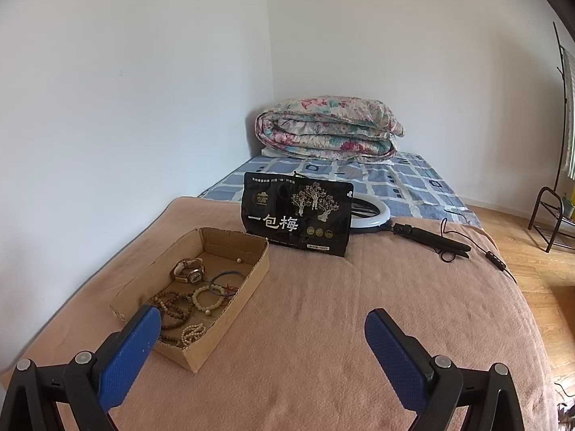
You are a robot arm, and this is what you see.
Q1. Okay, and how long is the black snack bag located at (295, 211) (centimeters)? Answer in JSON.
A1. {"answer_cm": 23.6}

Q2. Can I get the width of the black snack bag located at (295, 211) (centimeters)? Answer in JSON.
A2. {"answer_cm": 14.6}

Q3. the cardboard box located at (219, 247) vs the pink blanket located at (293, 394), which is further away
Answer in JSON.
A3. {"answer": "cardboard box"}

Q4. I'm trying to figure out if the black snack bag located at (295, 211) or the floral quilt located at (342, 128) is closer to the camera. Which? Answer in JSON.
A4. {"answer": "black snack bag"}

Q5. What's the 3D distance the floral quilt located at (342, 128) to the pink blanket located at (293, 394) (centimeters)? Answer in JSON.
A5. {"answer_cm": 114.5}

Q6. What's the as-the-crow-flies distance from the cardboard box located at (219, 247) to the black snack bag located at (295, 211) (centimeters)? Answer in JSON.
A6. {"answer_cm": 17.4}

